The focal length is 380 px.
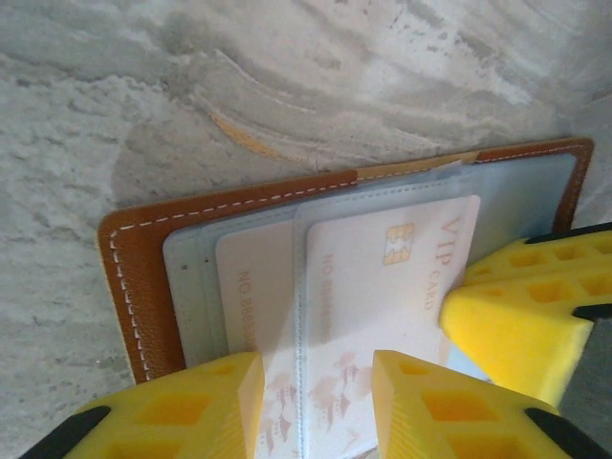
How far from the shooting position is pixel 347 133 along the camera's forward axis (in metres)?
0.089

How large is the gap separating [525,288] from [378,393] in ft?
0.178

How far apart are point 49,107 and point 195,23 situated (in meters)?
0.028

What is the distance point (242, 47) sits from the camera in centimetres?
7.1

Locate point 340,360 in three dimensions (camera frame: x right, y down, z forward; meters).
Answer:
(0.009, 0.038, 0.108)

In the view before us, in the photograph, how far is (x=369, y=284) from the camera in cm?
10.2

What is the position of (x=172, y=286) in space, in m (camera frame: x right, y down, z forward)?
(-0.029, 0.012, 0.078)

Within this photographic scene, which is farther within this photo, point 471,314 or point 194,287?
point 471,314

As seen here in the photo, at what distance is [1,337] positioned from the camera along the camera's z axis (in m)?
0.071

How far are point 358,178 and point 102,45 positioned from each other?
59 mm

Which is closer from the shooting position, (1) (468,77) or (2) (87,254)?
(2) (87,254)

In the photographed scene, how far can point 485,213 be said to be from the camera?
0.119m

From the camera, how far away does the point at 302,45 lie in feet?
0.249

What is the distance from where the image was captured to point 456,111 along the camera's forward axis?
0.103m

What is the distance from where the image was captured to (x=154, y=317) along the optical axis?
8.0 cm

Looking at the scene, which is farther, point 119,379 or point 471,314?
point 471,314

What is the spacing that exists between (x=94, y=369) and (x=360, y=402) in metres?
0.079
